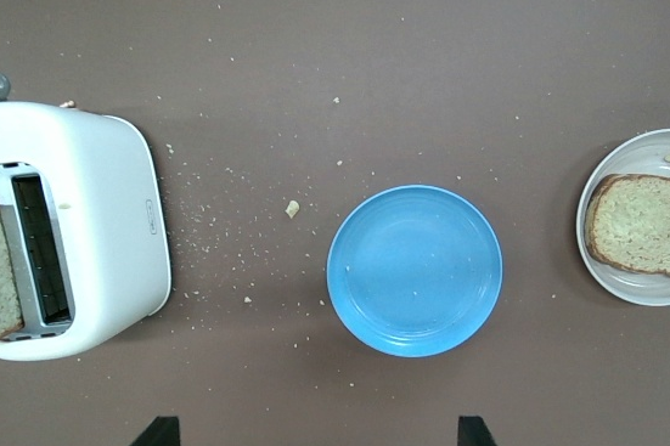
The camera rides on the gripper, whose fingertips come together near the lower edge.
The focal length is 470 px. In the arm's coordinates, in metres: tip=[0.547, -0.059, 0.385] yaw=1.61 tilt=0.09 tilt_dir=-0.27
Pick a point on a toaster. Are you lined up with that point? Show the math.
Toaster: at (90, 232)
Going straight down, the gripper lands at: (351, 244)
Gap right in the picture: about -0.215 m
Gap up in the picture: about 0.038 m
Picture right, in the arm's axes = (cos(yaw), sin(yaw)) = (cos(1.61), sin(1.61)) = (-0.039, 0.999)
Picture up, in the arm's axes = (-sin(yaw), cos(yaw)) = (-0.999, -0.039)
Move = gap right * picture right + gap up * picture up = -0.215 * (-0.039, 0.999) + 0.038 * (-0.999, -0.039) = (-0.030, -0.216) m
New position = tip + move = (0.547, -0.059) + (-0.030, -0.216) = (0.517, -0.275) m
Length of the move = sqrt((-0.030)^2 + (-0.216)^2) = 0.218 m
Lined up (within 0.02 m)? 0.218 >= 0.02, so no
